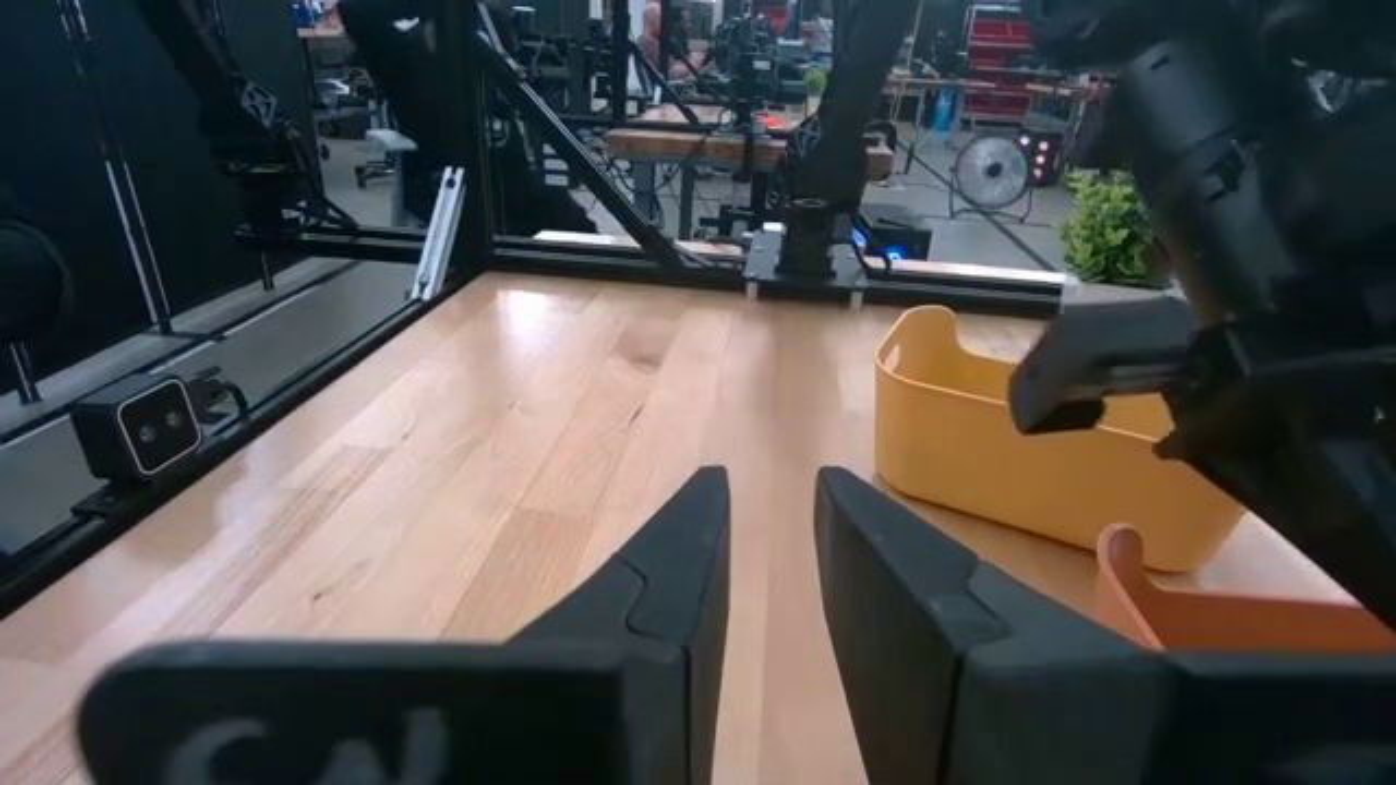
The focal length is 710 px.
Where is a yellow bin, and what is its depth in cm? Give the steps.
Location: (1063, 482)
Opposite edges: (877, 381), (1231, 530)
Size in pixels = sqrt((1231 - 877)^2 + (530 - 381)^2) = 384 px
Physical size ≈ 20.4 cm
Distance = focal length * physical size / size in pixels = 710 * 20.4 / 384 = 37.7 cm
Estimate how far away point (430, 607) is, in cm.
32.9
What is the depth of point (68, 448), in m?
0.401
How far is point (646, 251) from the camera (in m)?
0.815
